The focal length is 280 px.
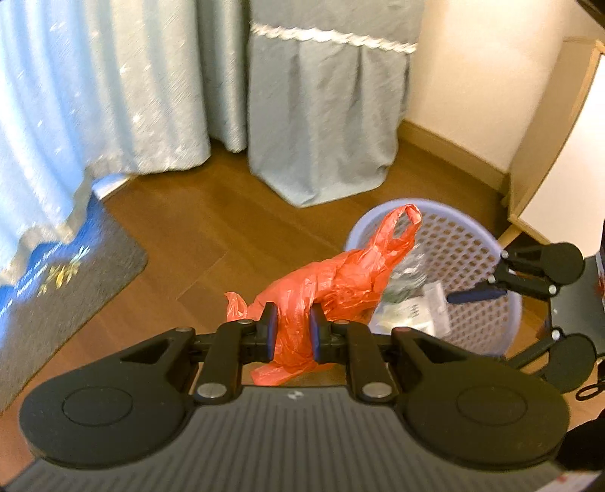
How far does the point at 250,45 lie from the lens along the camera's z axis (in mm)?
467

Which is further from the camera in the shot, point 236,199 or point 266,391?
point 236,199

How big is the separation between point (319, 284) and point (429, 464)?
9.7cm

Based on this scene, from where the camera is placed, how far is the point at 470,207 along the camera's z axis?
66.4cm

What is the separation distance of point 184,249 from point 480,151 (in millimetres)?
878

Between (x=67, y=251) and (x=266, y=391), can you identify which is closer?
(x=266, y=391)

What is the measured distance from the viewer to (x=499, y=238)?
581 mm

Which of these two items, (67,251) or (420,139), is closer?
(67,251)

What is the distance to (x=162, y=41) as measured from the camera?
0.411 meters

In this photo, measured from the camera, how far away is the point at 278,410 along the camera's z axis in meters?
0.055

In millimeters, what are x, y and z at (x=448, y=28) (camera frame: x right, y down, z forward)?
(424, -596, 546)

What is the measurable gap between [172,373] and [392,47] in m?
0.582

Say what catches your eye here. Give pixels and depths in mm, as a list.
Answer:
- lavender perforated plastic basket [488, 326]: 281 mm
- crumpled orange plastic bag [333, 280]: 129 mm

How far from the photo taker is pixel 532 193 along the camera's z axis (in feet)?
1.457

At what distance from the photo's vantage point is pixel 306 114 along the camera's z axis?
0.496 m

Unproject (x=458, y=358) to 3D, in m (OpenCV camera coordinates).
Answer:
(0.048, 0.036, 0.070)

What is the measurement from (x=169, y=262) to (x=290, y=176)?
32.4 centimetres

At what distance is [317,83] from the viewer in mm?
450
